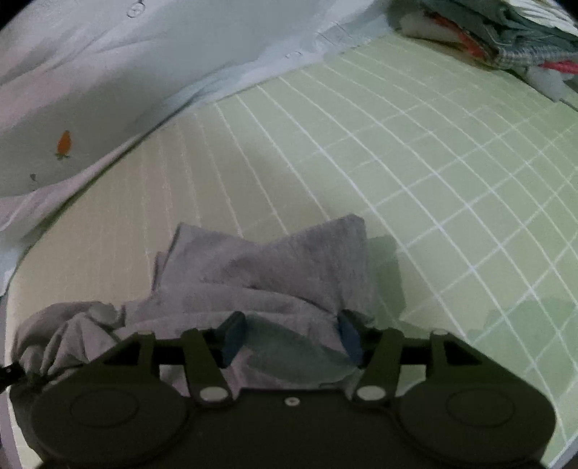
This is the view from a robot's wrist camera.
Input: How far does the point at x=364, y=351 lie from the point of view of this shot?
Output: ~8.5 cm
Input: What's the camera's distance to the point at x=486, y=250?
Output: ~17.7 cm
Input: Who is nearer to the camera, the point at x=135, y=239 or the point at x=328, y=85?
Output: the point at x=135, y=239
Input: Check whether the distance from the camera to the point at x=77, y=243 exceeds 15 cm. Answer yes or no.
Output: yes
